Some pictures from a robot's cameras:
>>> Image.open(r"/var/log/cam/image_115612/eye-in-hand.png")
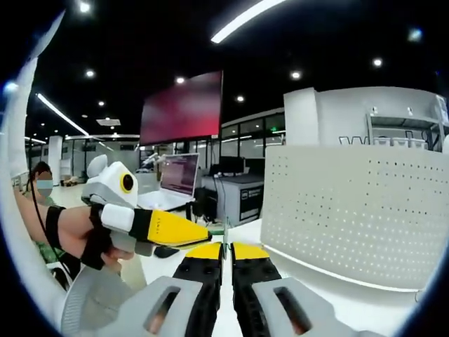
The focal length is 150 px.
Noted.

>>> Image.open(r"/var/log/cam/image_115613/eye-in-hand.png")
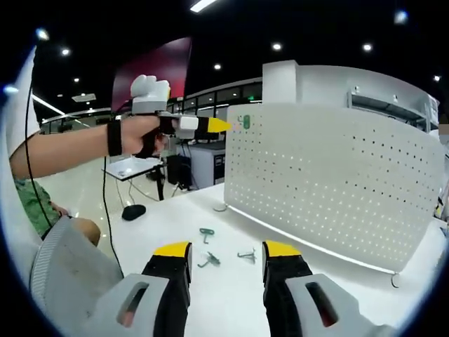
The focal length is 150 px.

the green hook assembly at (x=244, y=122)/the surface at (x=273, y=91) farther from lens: The surface at (x=273, y=91).
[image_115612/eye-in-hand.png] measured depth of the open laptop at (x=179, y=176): 0.82 meters.
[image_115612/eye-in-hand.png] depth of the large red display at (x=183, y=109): 0.68 meters.
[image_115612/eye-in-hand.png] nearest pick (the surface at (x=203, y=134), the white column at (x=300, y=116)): The surface at (x=203, y=134).
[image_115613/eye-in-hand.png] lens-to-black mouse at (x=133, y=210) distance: 0.43 meters.
